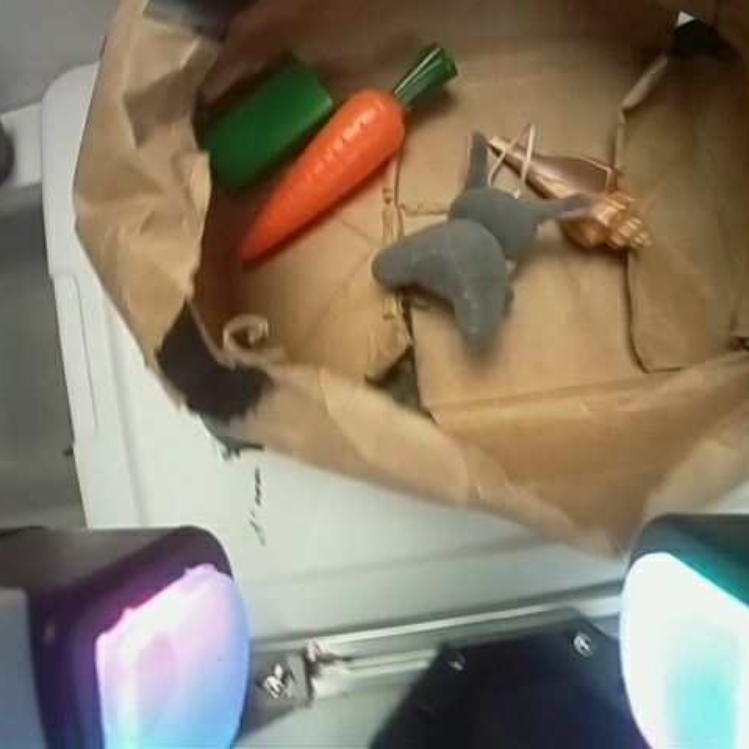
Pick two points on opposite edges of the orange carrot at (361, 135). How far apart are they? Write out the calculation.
Real span ≈ 12.6 cm
Edge pixels: (241, 256), (444, 53)
Span in pixels = sqrt((444 - 241)^2 + (256 - 53)^2) = 287 px
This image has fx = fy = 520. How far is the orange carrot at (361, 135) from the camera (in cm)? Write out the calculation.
Distance = focal length * real span / span in pixels = 520 * 12.6 / 287 = 22.8 cm
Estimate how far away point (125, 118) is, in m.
0.140
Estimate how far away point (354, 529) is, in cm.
24.3
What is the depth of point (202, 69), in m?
0.150
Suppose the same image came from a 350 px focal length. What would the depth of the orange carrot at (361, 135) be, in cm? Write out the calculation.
Distance = focal length * real span / span in pixels = 350 * 12.6 / 287 = 15.4 cm
